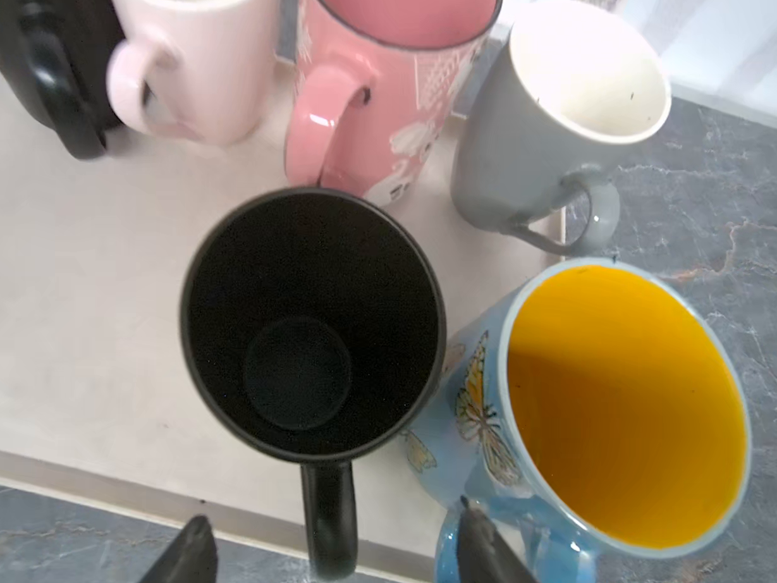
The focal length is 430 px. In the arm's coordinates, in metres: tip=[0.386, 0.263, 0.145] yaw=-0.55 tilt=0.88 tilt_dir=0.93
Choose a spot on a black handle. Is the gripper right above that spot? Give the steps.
Black handle: pixel (328, 492)
Where the gripper would land: (315, 528)
Gap right in the picture ≈ 0.003 m
Gap up in the picture ≈ 0.010 m
Picture right, in the arm's axes = (cos(yaw), sin(yaw)) = (cos(-0.55), sin(-0.55)) = (0.853, -0.523)
Picture up, in the arm's axes = (-sin(yaw), cos(yaw)) = (0.523, 0.853)
Move = gap right × picture right + gap up × picture up = 0.003 × (0.853, -0.523) + 0.010 × (0.523, 0.853) = (0.008, 0.007) m
New position = tip + move = (0.386, 0.263) + (0.008, 0.007) = (0.394, 0.270) m
Distance to move = √(0.008² + 0.007²) = 0.011 m
Lined up (within 0.02 m)? 0.011 < 0.02, so yes
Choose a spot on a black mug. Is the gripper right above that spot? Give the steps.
Black mug: pixel (312, 310)
Where the gripper would land: (315, 528)
Gap right in the picture ≈ 0.002 m
Gap up in the picture ≈ 0.093 m
Picture right, in the arm's axes = (cos(yaw), sin(yaw)) = (cos(-0.55), sin(-0.55)) = (0.853, -0.523)
Picture up, in the arm's axes = (-sin(yaw), cos(yaw)) = (0.523, 0.853)
Move = gap right × picture right + gap up × picture up = 0.002 × (0.853, -0.523) + 0.093 × (0.523, 0.853) = (0.050, 0.078) m
New position = tip + move = (0.386, 0.263) + (0.050, 0.078) = (0.436, 0.341) m
Distance to move = √(0.050² + 0.078²) = 0.093 m
Lined up (within 0.02 m)? 0.093 ≥ 0.02, so no
